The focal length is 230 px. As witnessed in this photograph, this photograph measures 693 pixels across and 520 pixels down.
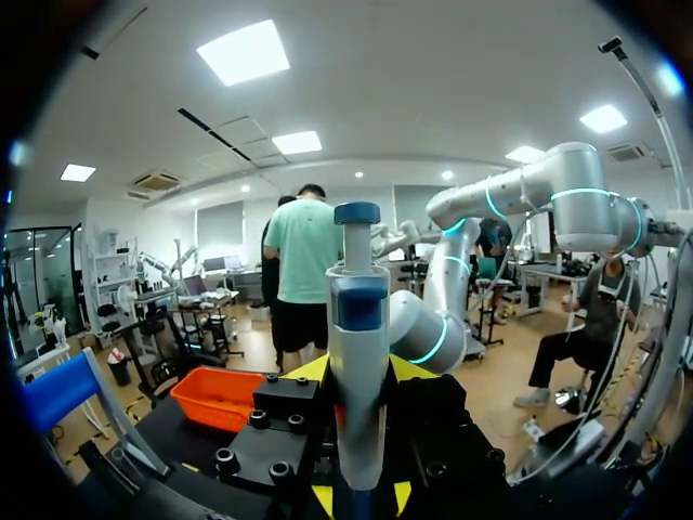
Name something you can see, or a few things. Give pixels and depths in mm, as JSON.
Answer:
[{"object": "pipette", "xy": [357, 358], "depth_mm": 80}]

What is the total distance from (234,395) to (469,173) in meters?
5.020

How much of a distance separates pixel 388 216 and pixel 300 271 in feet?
13.778

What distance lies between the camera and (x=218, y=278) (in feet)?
15.783

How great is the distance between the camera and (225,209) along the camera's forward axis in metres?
5.062

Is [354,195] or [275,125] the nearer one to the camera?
[275,125]

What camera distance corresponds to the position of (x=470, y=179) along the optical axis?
14.535 ft

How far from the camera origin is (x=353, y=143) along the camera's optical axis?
2.972 meters

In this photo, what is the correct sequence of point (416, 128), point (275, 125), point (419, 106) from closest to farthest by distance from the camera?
1. point (419, 106)
2. point (275, 125)
3. point (416, 128)

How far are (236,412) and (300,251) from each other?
98.3 cm

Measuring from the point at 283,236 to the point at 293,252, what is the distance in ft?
0.392

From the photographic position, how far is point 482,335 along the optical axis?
7.718ft

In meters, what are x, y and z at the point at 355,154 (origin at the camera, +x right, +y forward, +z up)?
(-0.036, 3.395, 1.897)

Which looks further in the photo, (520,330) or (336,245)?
(520,330)

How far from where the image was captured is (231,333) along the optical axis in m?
2.733

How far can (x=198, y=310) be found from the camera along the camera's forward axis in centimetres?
155.6

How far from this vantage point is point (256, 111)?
177.1cm

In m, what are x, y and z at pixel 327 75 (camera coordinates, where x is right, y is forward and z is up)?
(-0.259, 1.417, 1.671)
